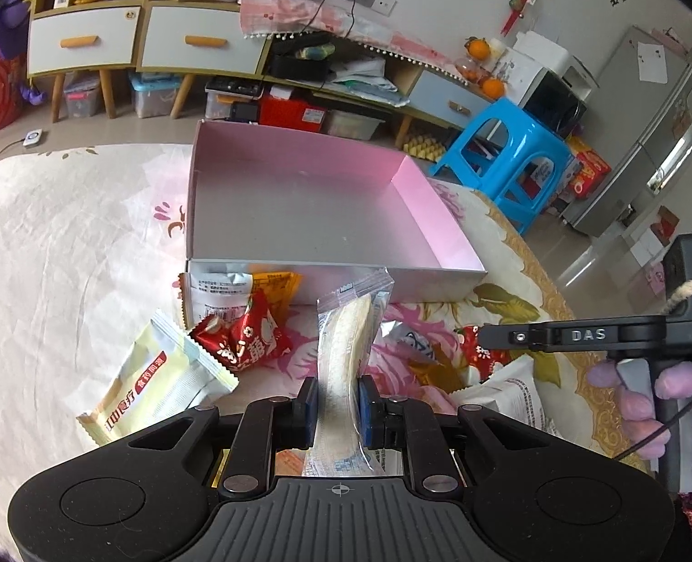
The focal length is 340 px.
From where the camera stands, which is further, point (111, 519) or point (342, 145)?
point (342, 145)

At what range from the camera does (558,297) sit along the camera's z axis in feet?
1.432

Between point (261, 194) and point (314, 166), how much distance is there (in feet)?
0.292

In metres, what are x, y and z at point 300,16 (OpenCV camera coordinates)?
(-0.131, -0.791, 0.777)

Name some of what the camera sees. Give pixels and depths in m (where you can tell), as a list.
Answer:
- clear packet (347, 333)
- empty pink box (433, 224): 0.360 m
- blue stool (506, 155): 1.014 m
- flowered cloth (69, 260): 0.195 m

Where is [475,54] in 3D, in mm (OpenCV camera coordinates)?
(564, -1000, 1171)

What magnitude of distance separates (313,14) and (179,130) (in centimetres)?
54.8

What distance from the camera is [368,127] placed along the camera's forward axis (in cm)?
122.2

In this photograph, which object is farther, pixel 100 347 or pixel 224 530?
pixel 100 347

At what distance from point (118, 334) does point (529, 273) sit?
1.585ft

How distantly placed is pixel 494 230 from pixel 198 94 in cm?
101.9

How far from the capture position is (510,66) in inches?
46.68

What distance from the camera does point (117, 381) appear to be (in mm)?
149

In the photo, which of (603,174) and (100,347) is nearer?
(100,347)

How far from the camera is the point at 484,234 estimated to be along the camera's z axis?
451 millimetres

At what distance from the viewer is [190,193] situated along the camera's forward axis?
0.219m

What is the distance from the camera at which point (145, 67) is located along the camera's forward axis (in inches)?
28.49

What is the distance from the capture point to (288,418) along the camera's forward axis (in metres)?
0.093
